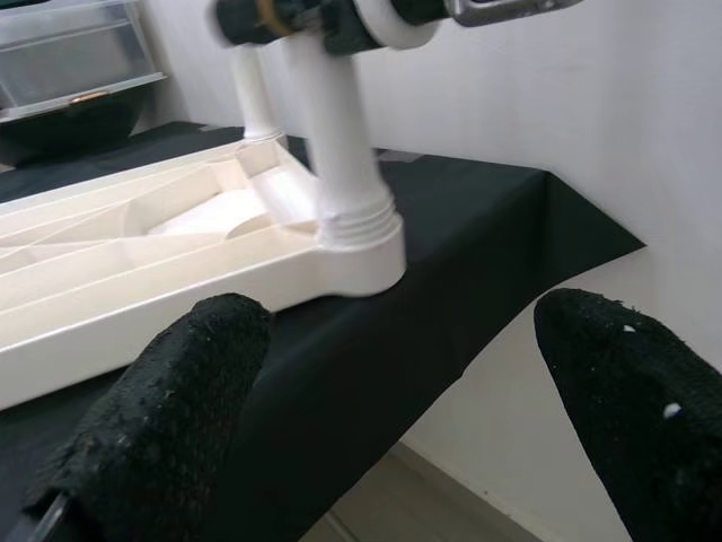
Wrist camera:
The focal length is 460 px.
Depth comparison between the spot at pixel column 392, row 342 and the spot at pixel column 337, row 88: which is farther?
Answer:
As for the spot at pixel column 392, row 342 and the spot at pixel column 337, row 88, the farther away is the spot at pixel column 392, row 342.
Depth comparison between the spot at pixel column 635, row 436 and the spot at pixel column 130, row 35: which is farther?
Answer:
As for the spot at pixel column 635, row 436 and the spot at pixel column 130, row 35, the farther away is the spot at pixel column 130, row 35.
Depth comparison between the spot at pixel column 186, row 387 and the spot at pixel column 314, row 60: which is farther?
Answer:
As for the spot at pixel column 186, row 387 and the spot at pixel column 314, row 60, the farther away is the spot at pixel column 314, row 60.
